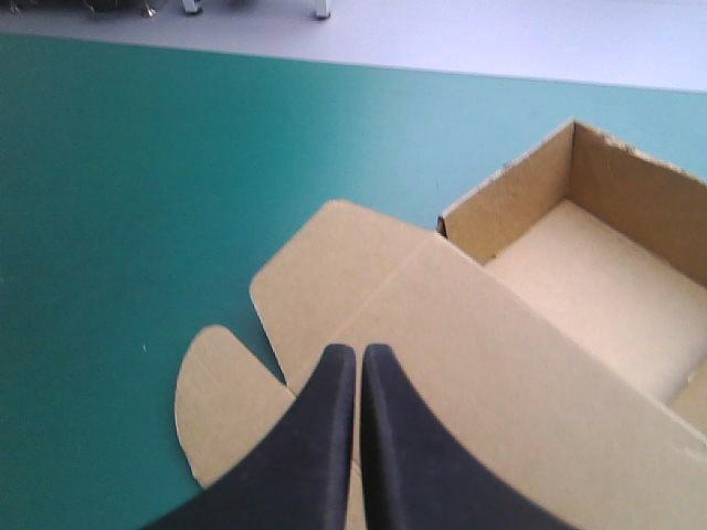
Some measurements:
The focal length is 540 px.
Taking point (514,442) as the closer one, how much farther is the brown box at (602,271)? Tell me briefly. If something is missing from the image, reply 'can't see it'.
The brown box at (602,271) is 18.6 centimeters farther back.
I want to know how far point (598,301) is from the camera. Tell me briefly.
Looks like 49.5 centimeters.
